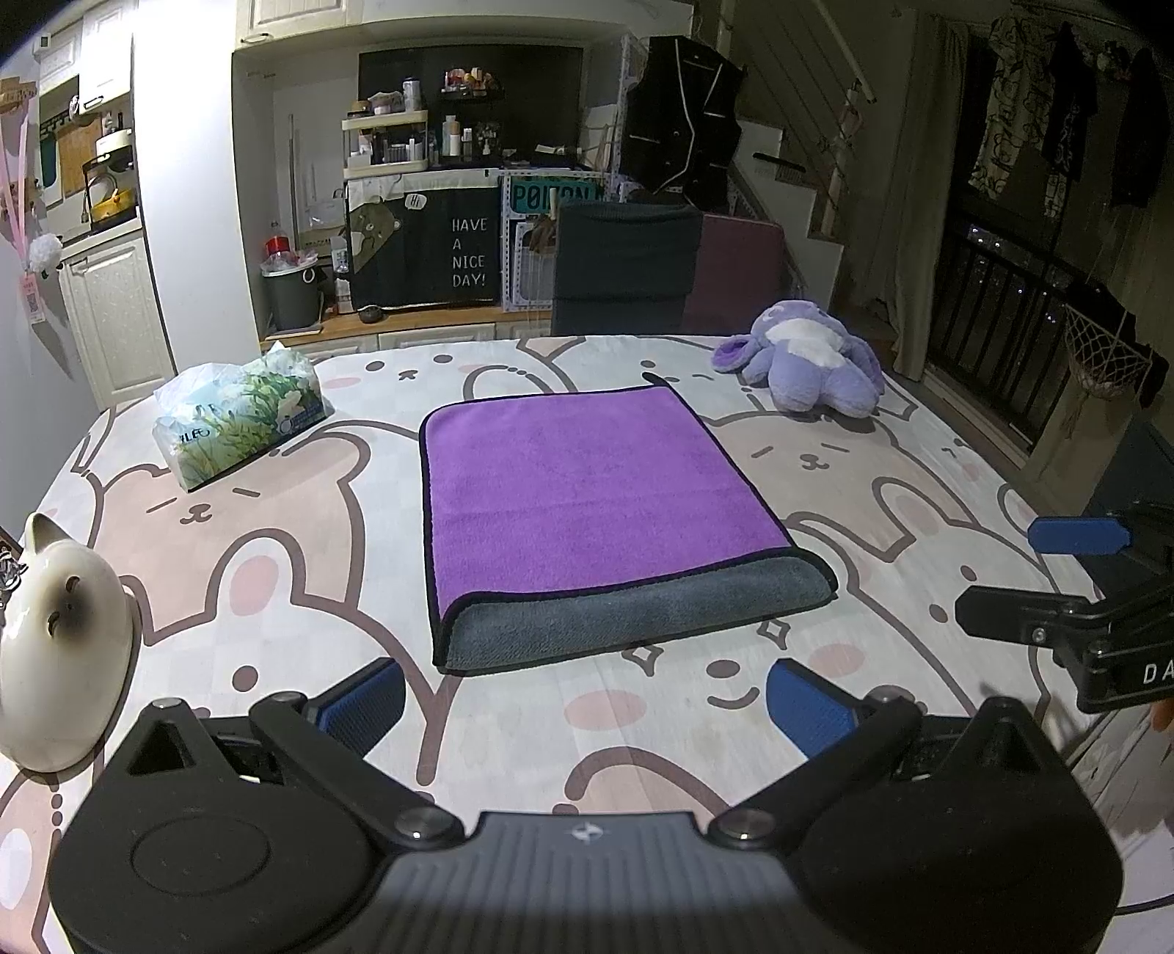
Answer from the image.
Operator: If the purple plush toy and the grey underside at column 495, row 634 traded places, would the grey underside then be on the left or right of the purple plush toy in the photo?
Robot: right
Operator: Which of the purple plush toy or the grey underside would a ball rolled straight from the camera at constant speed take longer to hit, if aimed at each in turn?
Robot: the purple plush toy
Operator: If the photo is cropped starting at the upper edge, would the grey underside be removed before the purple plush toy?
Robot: no
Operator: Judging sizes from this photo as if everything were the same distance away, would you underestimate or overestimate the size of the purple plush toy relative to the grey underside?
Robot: underestimate
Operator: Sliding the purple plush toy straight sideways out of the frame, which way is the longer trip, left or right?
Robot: left
